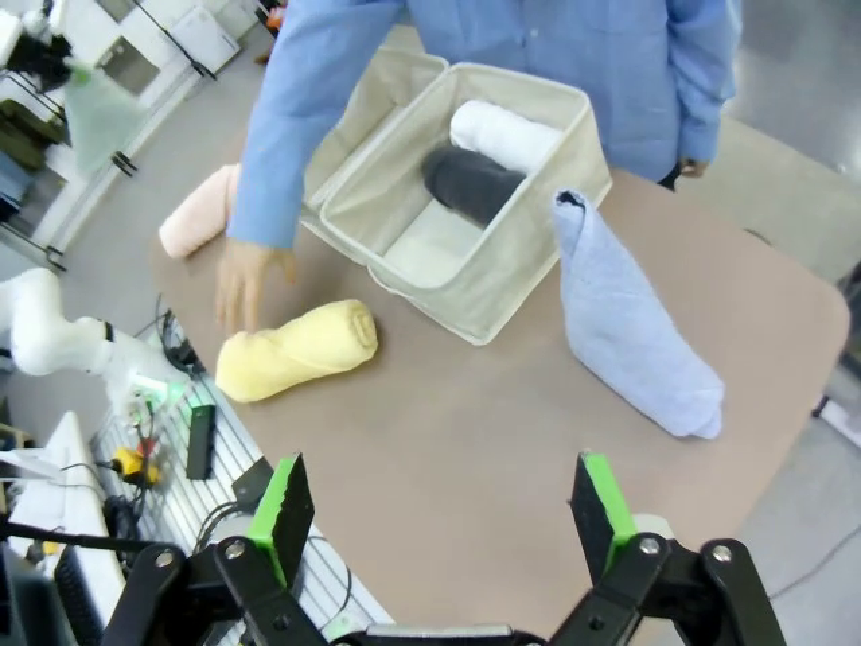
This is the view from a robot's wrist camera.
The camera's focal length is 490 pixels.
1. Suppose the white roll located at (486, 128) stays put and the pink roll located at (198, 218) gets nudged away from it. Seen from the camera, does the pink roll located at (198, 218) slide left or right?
left
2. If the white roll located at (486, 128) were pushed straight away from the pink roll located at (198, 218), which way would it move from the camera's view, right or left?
right
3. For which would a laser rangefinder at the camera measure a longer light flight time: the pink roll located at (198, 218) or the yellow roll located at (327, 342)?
the pink roll
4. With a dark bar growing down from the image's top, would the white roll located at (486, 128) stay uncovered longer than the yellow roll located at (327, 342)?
no
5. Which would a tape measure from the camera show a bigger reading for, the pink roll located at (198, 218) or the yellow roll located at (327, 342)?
the pink roll
